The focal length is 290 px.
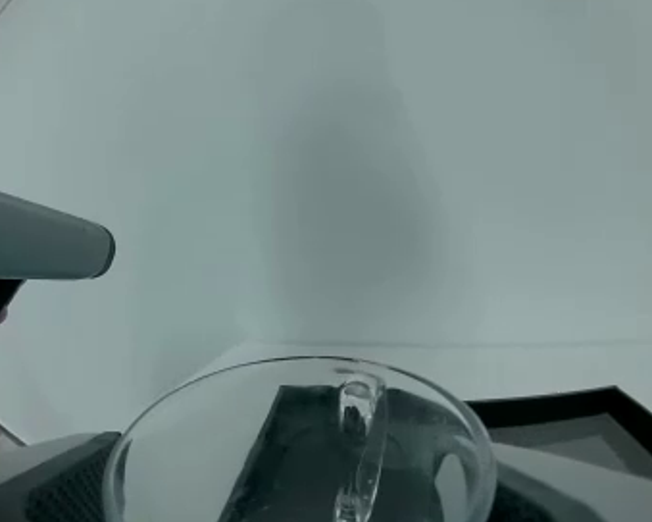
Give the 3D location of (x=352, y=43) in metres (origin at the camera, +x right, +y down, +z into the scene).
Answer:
(0.049, -0.314, 0.382)

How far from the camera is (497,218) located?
14.73 inches

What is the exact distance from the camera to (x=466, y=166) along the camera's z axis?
0.375 m

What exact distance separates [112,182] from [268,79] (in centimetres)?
37.7

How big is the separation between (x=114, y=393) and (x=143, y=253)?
40.8 centimetres

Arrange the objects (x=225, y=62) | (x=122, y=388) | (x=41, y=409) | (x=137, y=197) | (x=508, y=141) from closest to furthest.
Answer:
1. (x=508, y=141)
2. (x=225, y=62)
3. (x=137, y=197)
4. (x=122, y=388)
5. (x=41, y=409)

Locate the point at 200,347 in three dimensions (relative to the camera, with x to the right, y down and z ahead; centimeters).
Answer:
(-23.3, 16.2, 49.6)

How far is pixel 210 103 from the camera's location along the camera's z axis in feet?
1.431

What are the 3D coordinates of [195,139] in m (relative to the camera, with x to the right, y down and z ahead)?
(-0.214, -0.212, 0.449)

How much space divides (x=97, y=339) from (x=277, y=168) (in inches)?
23.81

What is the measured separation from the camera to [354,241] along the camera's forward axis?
0.418 metres

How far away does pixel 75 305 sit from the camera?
0.566 meters

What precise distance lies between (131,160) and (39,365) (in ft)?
2.635

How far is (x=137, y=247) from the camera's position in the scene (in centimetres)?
50.2

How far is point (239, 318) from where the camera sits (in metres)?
0.470

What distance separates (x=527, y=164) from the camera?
35.7cm

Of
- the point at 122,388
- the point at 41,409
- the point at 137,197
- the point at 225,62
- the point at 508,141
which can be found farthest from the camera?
the point at 41,409

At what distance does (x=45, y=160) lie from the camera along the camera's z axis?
54.4 centimetres

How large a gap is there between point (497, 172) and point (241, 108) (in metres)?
0.379

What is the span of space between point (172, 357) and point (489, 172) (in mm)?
630

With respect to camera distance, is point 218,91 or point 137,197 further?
point 137,197

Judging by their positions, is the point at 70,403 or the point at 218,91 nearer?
the point at 218,91
